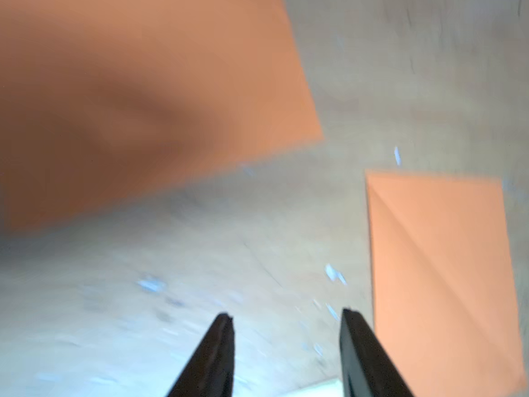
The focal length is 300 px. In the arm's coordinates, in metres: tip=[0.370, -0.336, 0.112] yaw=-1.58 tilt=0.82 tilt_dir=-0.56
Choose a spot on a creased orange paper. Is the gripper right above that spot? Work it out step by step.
Creased orange paper: pixel (443, 278)
Going straight down, the gripper lands at: (201, 277)
Offset right in the image: about 0.216 m
Offset up in the image: about -0.018 m
Image right, in the arm's axes = (cos(yaw), sin(yaw)) = (cos(-1.58), sin(-1.58)) = (-0.009, -1.000)
Image up, in the arm's axes = (-sin(yaw), cos(yaw)) = (1.000, -0.009)
Move = offset right * image right + offset up * image up = 0.216 * (-0.009, -1.000) + (-0.018) * (1.000, -0.009) = (-0.020, -0.216) m
Goal = tip + move = (0.370, -0.336) + (-0.020, -0.216) = (0.350, -0.552) m
Distance to move = sqrt((-0.020)^2 + (-0.216)^2) = 0.217 m
Lined up (within 0.02 m)? 0.217 >= 0.02, so no
